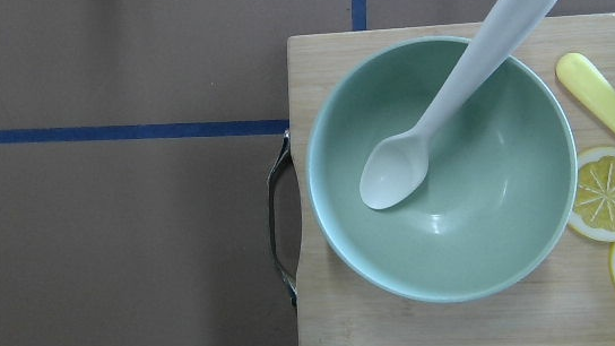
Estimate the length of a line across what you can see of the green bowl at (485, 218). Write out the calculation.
Actual size: about 13.6 cm
Opposite edges: (442, 37), (442, 302)
Size in pixels = 302 - 37 = 265 px
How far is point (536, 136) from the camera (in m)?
0.281
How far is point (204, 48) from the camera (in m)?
0.374
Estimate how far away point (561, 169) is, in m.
0.266
